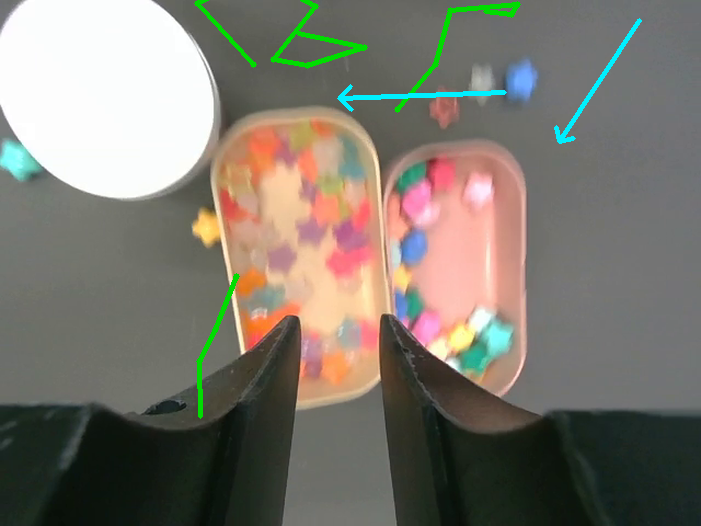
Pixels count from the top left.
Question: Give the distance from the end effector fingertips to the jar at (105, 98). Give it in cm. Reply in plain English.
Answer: Distance from the fingertips to the jar at (105, 98): 13.8 cm.

